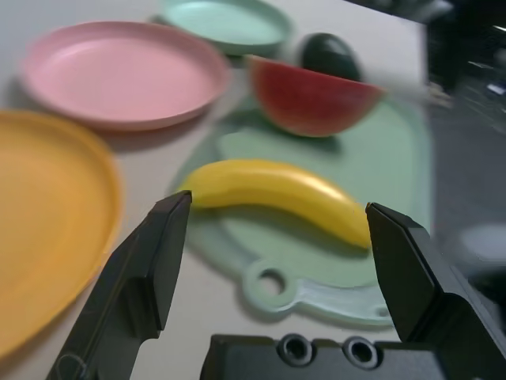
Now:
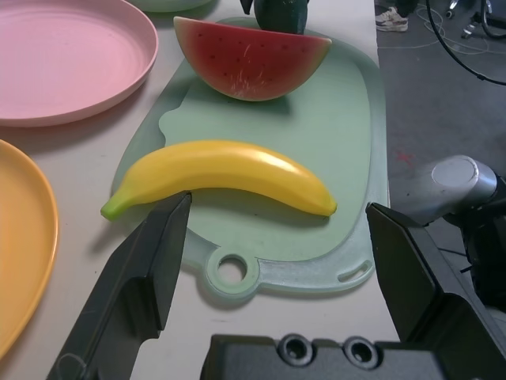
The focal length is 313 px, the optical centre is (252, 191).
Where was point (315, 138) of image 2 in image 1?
[360, 177]
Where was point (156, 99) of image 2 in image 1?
[215, 124]
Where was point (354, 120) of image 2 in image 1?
[400, 166]
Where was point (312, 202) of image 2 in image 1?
[356, 231]
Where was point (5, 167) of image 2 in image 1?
[82, 160]
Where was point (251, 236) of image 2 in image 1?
[291, 255]
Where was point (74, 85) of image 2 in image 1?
[148, 103]
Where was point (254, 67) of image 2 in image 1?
[310, 105]
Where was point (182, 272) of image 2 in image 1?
[222, 278]
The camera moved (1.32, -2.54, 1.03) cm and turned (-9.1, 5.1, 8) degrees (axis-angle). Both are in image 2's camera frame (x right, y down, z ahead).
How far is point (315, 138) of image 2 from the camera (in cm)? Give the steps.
Match in image 1: (360, 177)
Lens distortion: small
With the camera's turn undone = (360, 177) rotated by (9.1, -5.1, -8) degrees = (325, 114)
Disparity in y = 114 - 138 = -24 px
Pixels from centre = 114 - 191 = -77 px
Depth = (focal length * move down - pixels from centre * move ahead) / disparity = (313 * (-2.54) - (-77) * 1.03) / (-24) = (-795.02 - (-79.31)) / (-24) = -715.71 / (-24) = 29.8 cm
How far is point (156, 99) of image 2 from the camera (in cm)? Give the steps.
Match in image 1: (215, 124)
Lens distortion: small
With the camera's turn undone = (215, 124) rotated by (9.1, -5.1, -8) degrees = (171, 77)
Disparity in y = 77 - 99 = -22 px
Pixels from centre = 77 - 191 = -114 px
Depth = (focal length * move down - pixels from centre * move ahead) / disparity = (313 * (-2.54) - (-114) * 1.03) / (-22) = (-795.02 - (-117.42)) / (-22) = -677.6 / (-22) = 30.8 cm
